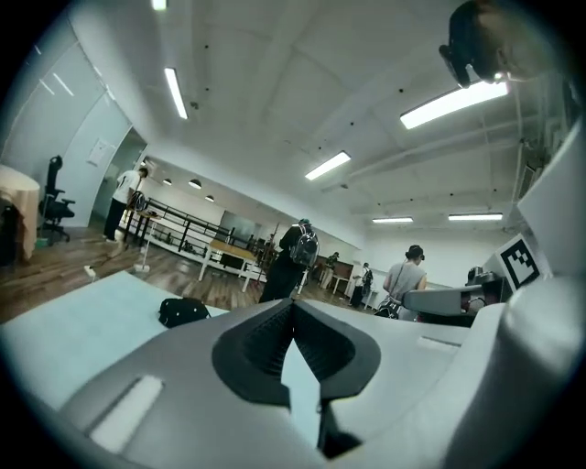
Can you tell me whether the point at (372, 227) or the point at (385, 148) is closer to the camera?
The point at (385, 148)
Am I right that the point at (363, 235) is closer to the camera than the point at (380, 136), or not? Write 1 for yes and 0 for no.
0
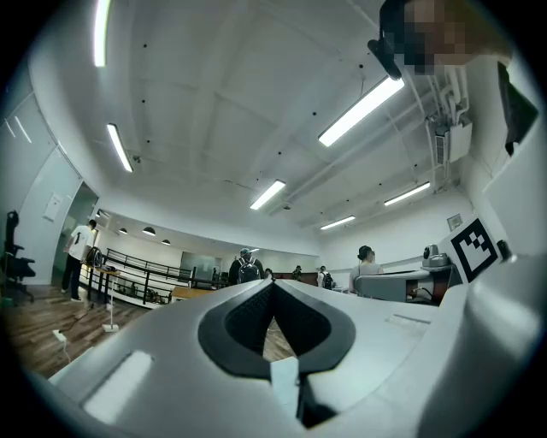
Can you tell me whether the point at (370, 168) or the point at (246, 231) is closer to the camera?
The point at (370, 168)
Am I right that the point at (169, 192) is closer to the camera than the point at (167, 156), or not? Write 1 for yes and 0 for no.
0
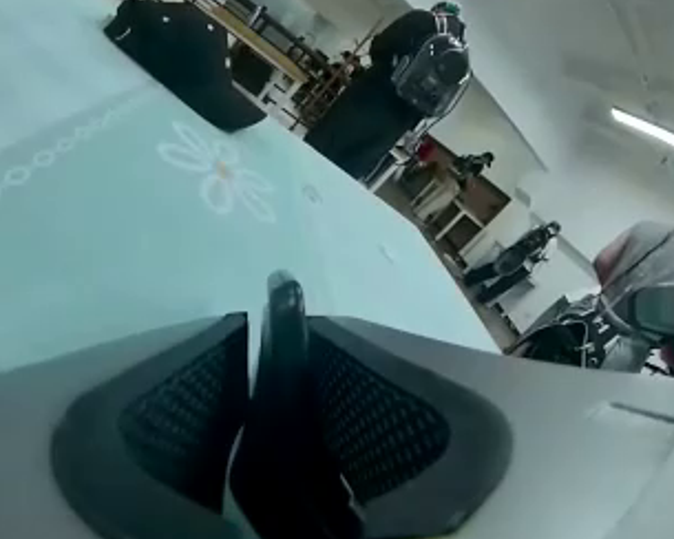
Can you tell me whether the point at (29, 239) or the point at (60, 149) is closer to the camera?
The point at (29, 239)
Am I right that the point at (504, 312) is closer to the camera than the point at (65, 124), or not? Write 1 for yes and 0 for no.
0
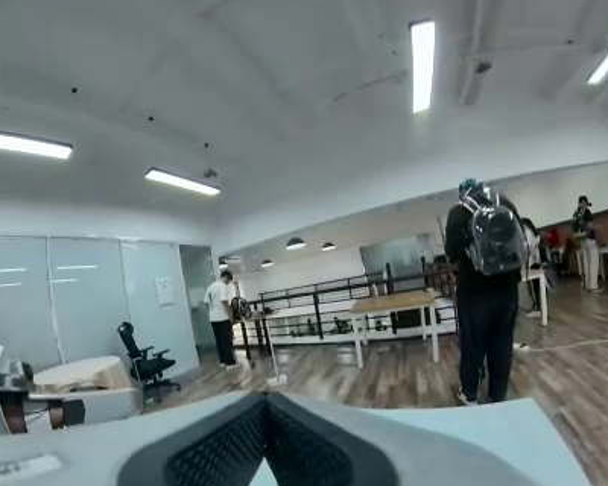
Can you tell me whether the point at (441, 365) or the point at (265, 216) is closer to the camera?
The point at (441, 365)
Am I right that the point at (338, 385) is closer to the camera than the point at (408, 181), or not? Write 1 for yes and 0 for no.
1
